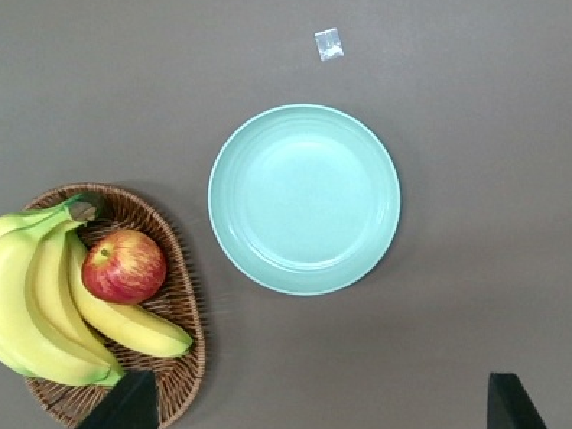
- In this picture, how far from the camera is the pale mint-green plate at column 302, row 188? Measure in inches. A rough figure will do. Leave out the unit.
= 23
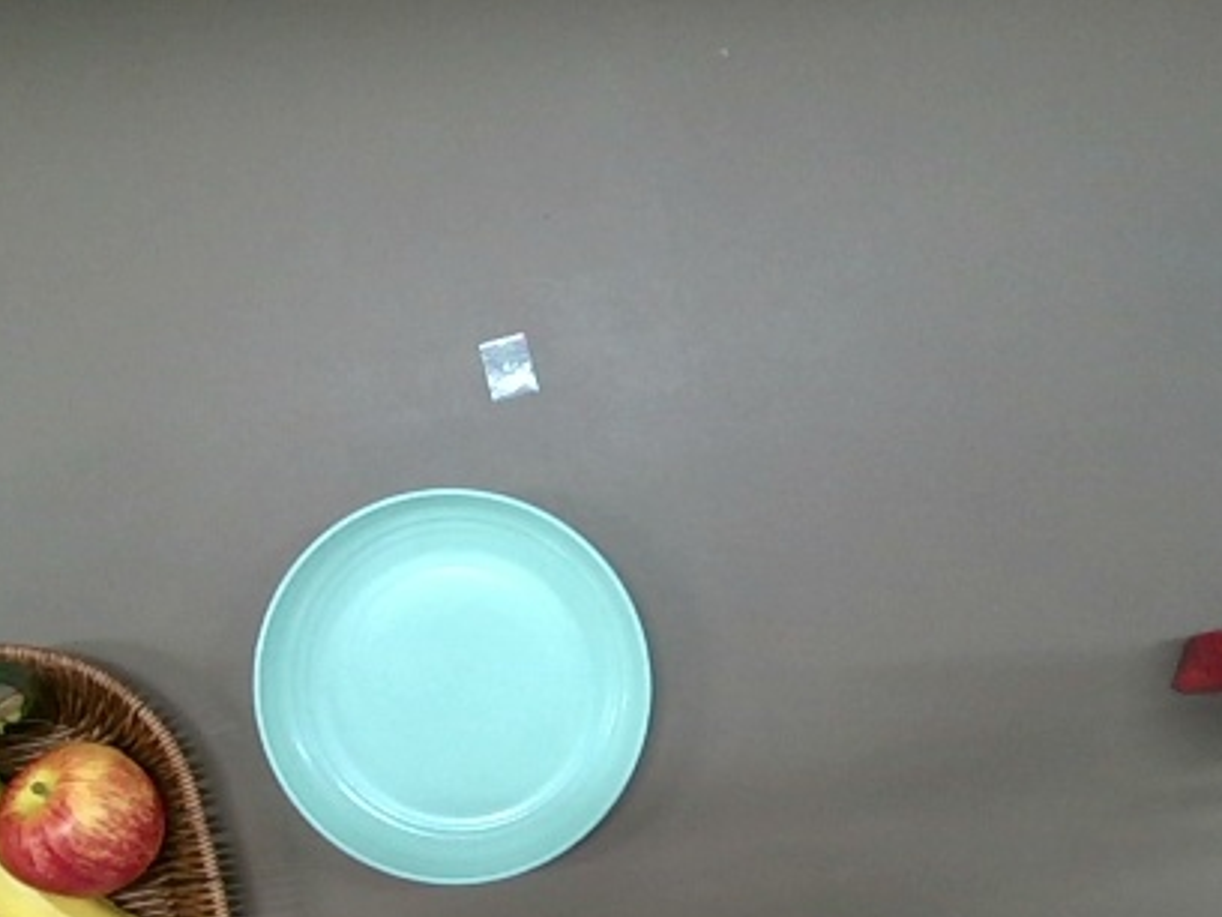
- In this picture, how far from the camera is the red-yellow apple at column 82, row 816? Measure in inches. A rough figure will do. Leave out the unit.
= 22
